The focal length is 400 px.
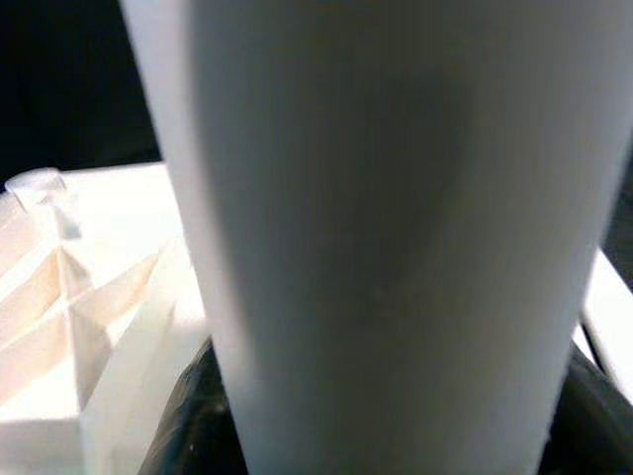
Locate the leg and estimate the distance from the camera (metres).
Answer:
(376, 228), 0.042 metres

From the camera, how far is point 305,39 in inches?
1.43

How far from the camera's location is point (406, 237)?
4.3cm

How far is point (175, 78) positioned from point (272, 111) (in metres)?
0.01

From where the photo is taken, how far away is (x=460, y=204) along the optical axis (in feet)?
0.14

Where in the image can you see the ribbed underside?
[80,298]

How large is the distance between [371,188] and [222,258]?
2.2 cm

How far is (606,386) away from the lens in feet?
0.20

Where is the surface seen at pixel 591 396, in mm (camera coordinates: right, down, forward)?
(42, 25, 60)

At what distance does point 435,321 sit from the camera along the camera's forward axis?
0.05 metres

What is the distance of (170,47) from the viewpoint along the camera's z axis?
0.143ft

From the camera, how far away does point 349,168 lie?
0.04 meters

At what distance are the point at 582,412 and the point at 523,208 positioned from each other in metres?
0.04

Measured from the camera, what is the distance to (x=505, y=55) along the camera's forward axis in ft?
0.12

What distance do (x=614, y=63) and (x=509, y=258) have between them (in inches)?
0.88

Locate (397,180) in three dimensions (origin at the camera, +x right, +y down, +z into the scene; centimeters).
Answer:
(0.8, -0.5, 4.0)
